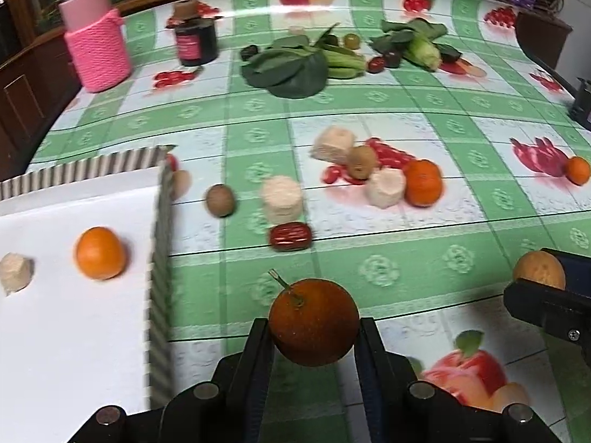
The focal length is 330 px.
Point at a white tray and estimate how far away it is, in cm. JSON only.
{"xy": [43, 320], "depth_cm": 16.5}
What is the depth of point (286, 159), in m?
0.261
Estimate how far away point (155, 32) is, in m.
0.434
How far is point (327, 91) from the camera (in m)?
0.326
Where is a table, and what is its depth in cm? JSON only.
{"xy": [491, 223], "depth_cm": 22.8}
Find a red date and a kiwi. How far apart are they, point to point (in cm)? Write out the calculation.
Red date: pixel (290, 236), depth ≈ 19.9 cm
Kiwi: pixel (220, 200), depth ≈ 21.3 cm
Offset in the image plane ≈ 5.4 cm
Depth offset = 21.3 - 19.9 = 1.4 cm
Straight-line distance = √(offset in the image plane² + depth offset²) = √(5.4² + 1.4²) = 5.6 cm
